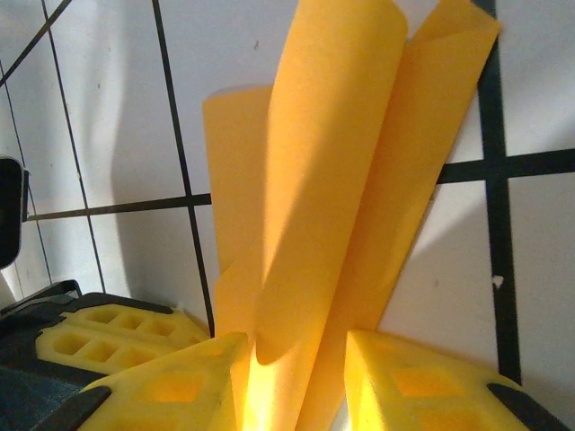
The range from the camera to pixel (254, 224) is 0.111 m.
For pixel (283, 358) versus pixel (65, 290), closer to the camera is pixel (283, 358).
The real-world distance between pixel (446, 268) and pixel (283, 358) is approximately 0.047 m.
The z-distance from the camera to pixel (134, 101) is 0.144 m.
The range from the camera to pixel (383, 122) is 0.074 m.
